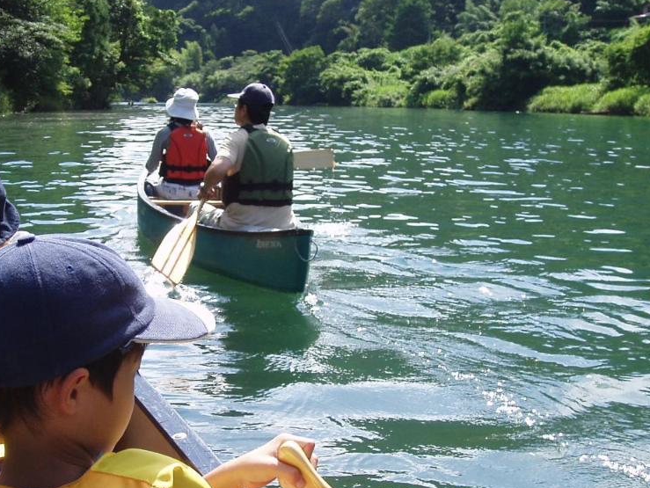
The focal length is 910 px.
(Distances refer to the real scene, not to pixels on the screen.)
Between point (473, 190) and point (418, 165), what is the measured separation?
360cm

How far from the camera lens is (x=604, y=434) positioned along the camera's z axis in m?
4.63

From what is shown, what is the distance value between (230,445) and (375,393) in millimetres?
1029

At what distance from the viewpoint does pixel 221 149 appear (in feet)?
22.7

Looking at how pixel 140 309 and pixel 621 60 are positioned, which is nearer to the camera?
pixel 140 309

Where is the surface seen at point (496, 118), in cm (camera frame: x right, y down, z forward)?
(698, -515, 3773)

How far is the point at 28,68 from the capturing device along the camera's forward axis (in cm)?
3189

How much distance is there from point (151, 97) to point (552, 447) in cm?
6790

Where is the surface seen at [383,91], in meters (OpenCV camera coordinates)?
(4.02, -10.69, 63.73)

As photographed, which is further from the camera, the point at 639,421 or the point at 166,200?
the point at 166,200

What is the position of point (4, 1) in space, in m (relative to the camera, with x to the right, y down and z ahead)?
(-11.47, -8.72, 31.64)

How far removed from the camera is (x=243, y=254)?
681cm

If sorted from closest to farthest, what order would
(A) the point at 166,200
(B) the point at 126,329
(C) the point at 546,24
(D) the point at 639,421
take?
(B) the point at 126,329 < (D) the point at 639,421 < (A) the point at 166,200 < (C) the point at 546,24

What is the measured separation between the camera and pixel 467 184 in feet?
45.3

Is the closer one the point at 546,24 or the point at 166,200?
the point at 166,200

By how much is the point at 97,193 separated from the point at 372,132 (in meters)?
16.5

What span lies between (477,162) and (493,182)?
3.44m

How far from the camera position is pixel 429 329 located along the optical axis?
241 inches

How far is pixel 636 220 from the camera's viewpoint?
34.9 feet

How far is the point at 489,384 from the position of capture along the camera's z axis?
5.21 m

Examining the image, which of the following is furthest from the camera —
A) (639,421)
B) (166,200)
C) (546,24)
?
(546,24)

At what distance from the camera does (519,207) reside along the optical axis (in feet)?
37.5

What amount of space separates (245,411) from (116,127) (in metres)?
21.8
